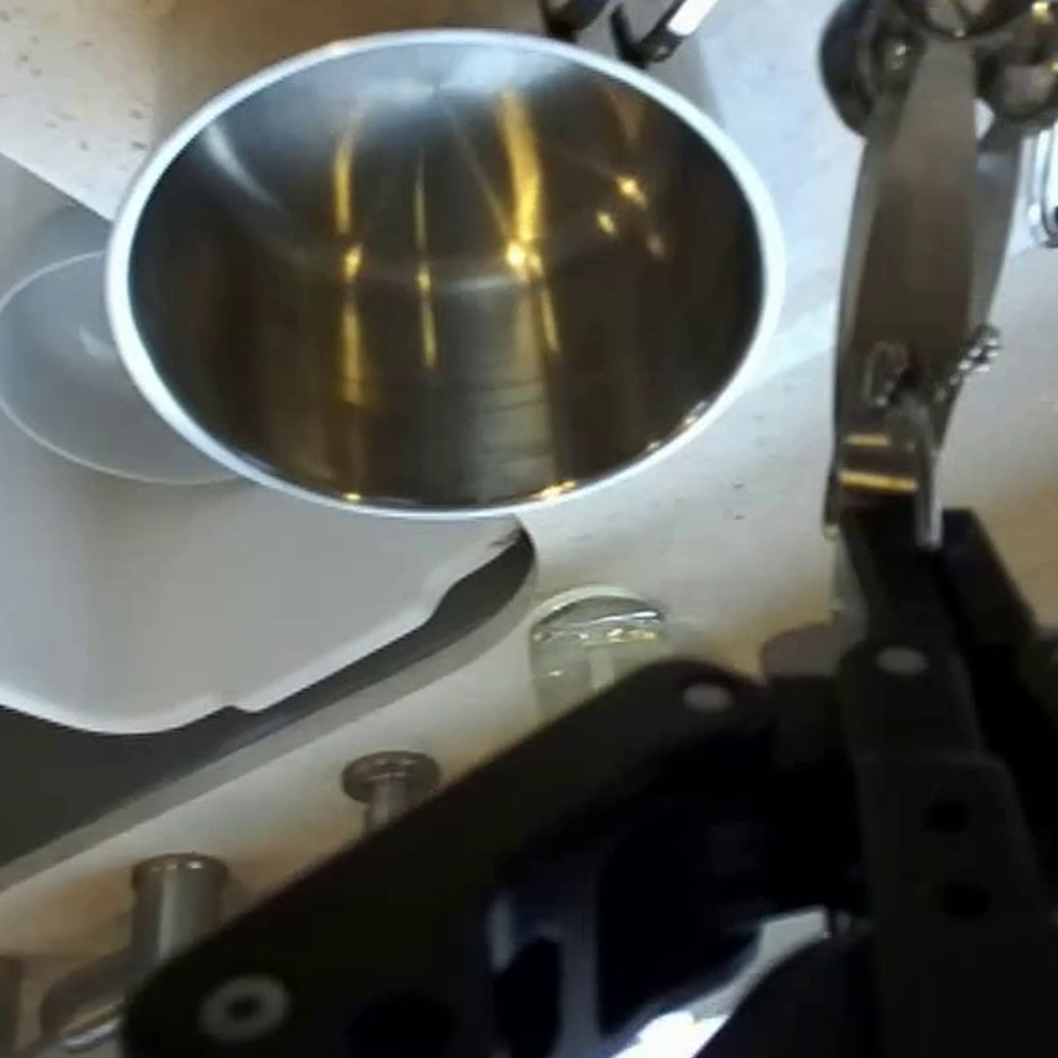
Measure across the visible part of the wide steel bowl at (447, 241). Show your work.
True size ≈ 16.7 cm
Opposite edges: (110, 272), (776, 272)
Size in the image = 776 − 110 = 666 px
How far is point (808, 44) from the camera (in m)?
0.44
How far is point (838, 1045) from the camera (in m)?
0.08
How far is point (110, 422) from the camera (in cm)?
71.6
